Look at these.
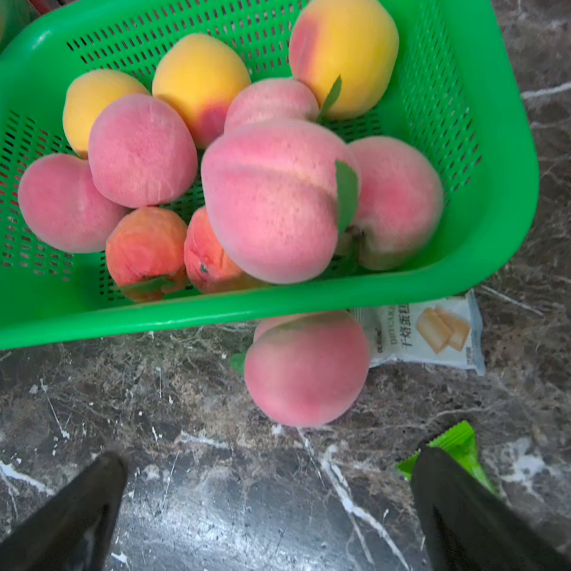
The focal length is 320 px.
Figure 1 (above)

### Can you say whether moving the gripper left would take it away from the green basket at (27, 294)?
no

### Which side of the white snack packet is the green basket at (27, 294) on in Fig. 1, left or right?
left

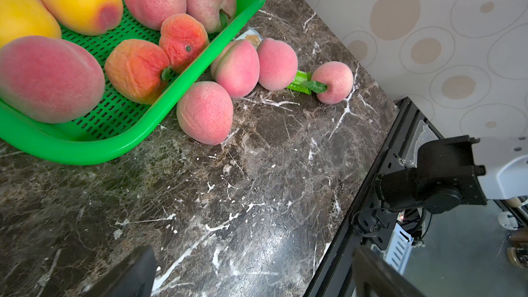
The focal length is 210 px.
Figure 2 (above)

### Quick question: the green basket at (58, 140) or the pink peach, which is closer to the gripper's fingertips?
green basket

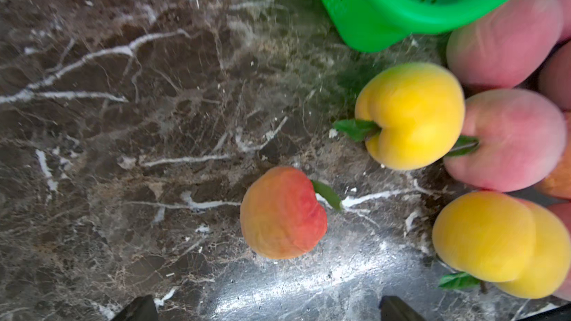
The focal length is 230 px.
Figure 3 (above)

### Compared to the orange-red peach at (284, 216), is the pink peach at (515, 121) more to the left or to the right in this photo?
right

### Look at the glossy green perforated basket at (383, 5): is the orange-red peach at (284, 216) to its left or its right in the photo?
left

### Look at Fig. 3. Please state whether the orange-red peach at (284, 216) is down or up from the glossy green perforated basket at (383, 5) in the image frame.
down

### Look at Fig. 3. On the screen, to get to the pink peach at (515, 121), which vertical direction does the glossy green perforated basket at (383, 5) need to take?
down

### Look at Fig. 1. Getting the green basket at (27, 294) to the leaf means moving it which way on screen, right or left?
right

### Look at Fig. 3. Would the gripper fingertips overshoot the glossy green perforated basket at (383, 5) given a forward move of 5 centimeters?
no

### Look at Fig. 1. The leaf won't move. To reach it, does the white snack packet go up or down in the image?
up

